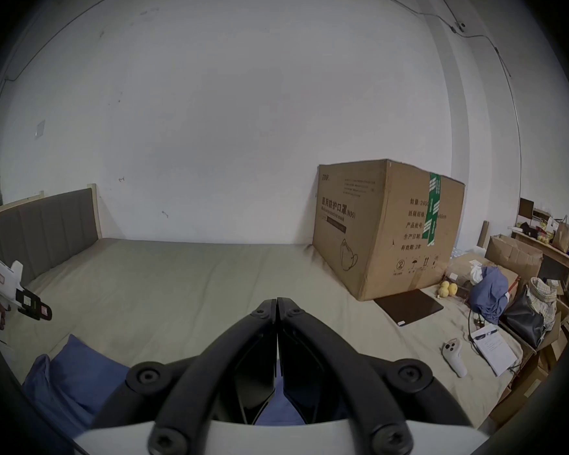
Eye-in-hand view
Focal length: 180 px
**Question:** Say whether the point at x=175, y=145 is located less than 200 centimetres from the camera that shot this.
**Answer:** Yes

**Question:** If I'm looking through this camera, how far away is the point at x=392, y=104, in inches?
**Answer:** Its depth is about 39.0 inches.

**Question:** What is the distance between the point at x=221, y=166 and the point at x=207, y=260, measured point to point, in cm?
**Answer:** Roughly 52.0 centimetres.

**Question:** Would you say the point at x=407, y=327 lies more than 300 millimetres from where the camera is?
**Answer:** Yes

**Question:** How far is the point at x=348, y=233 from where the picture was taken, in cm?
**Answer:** 71.8 centimetres from the camera.

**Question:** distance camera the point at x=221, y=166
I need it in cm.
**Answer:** I'd say 95.6 centimetres.

